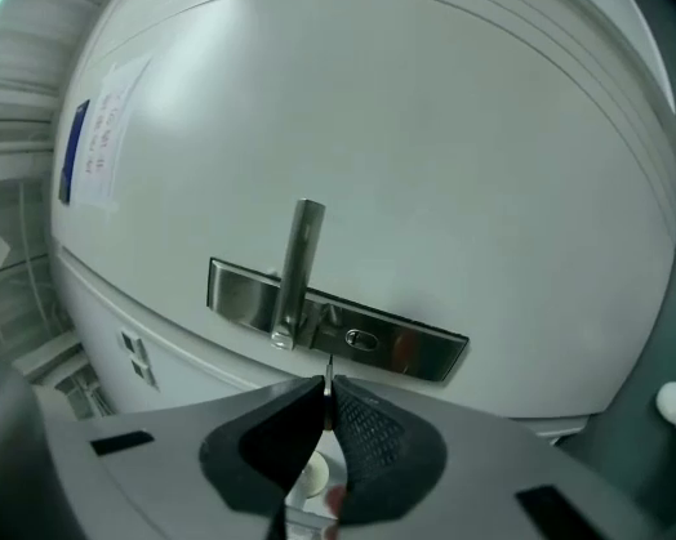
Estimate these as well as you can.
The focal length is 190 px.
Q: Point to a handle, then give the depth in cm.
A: (x=298, y=263), 14.3 centimetres
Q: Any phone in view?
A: nope
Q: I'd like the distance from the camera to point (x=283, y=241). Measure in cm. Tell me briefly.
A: The z-distance from the camera to point (x=283, y=241) is 20.8 centimetres.
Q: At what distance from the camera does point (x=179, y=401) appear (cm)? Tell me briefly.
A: The estimated depth of point (x=179, y=401) from the camera is 39.1 centimetres.
